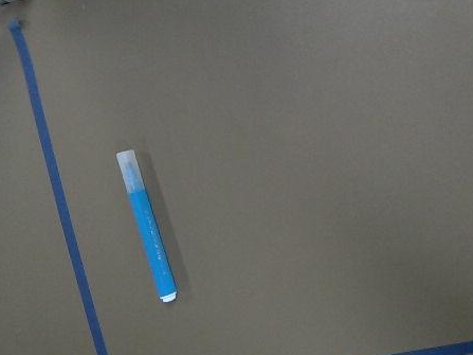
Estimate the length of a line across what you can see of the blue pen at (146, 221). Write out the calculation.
Real size: about 13.2 cm
Endpoints: (125, 151), (170, 301)
Size in pixels = sqrt((170 - 125)^2 + (301 - 151)^2) = 157 px
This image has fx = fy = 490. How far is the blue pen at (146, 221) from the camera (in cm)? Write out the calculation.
Depth = focal length * real size / size in pixels = 490 * 13.2 / 157 = 41.2 cm
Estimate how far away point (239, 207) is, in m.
0.407
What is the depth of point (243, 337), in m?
0.414
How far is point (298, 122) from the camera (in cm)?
39.3
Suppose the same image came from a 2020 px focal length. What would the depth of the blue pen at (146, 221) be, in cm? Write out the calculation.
Depth = focal length * real size / size in pixels = 2020 * 13.2 / 157 = 169.8 cm
